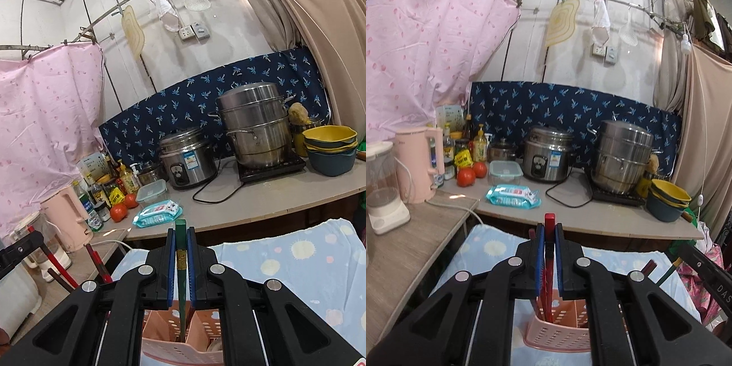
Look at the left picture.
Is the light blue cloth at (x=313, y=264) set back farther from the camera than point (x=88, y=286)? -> yep
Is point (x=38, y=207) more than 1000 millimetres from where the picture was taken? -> nope
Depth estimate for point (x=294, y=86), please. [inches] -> about 29.5 inches
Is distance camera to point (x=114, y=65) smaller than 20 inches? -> nope
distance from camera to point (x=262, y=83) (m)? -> about 0.558 metres
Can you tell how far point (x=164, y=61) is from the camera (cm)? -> about 99.2 centimetres
